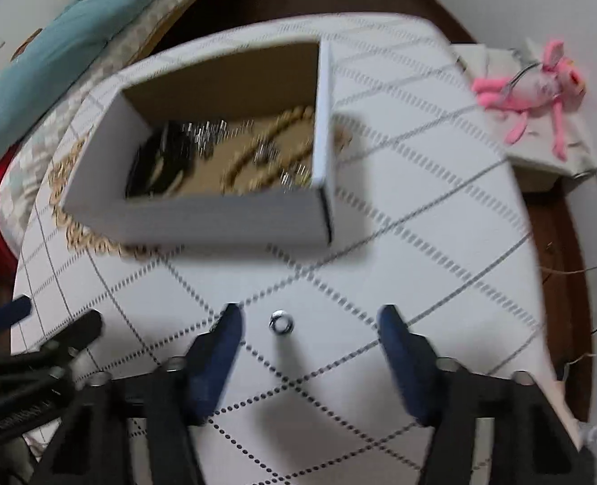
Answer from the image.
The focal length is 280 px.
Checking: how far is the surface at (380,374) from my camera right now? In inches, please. 5.5 in
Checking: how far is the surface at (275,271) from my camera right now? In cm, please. 17.2 cm
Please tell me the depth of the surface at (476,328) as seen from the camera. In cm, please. 13.6 cm
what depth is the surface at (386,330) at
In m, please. 0.103 m
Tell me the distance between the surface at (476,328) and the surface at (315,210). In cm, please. 12.0 cm
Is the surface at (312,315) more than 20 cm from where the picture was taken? no
